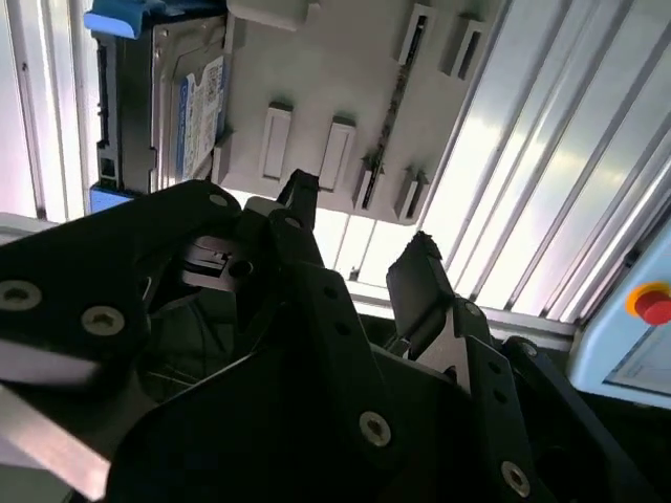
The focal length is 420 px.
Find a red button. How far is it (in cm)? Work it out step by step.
Position in the image: (653, 304)
Edges: (653, 291), (653, 325)
Span in the image = 325 - 291 = 34 px
Physical span ≈ 2.9 cm
Depth = focal length × physical span / span in the image = 420 × 2.9 / 34 = 35.8 cm
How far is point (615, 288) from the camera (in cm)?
37.1
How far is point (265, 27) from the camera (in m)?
0.275
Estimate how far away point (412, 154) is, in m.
0.322
